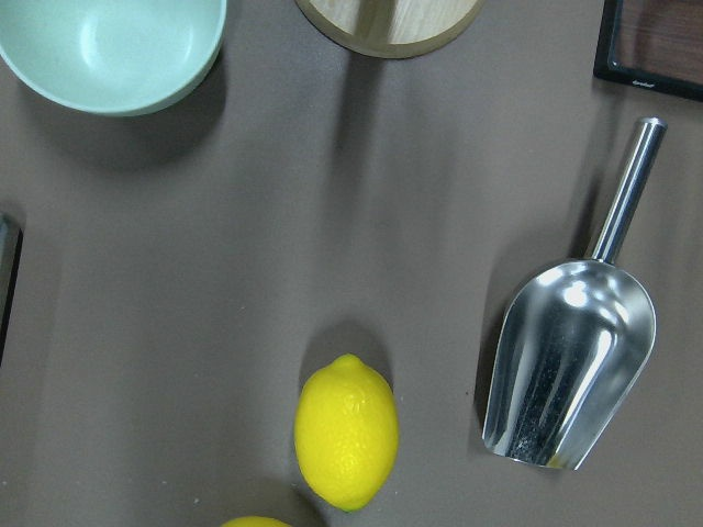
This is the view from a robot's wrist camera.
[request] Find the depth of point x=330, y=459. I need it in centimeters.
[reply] 28.9 cm.
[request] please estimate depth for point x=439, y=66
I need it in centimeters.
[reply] Looks like 36.2 cm.
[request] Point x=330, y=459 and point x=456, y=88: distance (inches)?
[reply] About 10.3 in, straight-line.
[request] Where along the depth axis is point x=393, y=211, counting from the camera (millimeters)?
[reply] Approximately 356 mm.
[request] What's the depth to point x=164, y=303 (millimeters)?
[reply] That's 343 mm.
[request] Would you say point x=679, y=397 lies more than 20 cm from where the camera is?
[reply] Yes
